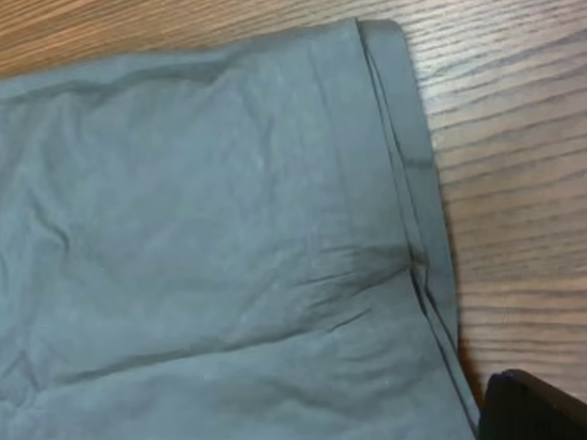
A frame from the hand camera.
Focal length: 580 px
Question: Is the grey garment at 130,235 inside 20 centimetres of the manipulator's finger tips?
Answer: no

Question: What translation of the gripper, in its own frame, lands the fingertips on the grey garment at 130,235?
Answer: left 5.5 centimetres, down 11.1 centimetres and forward 25.3 centimetres

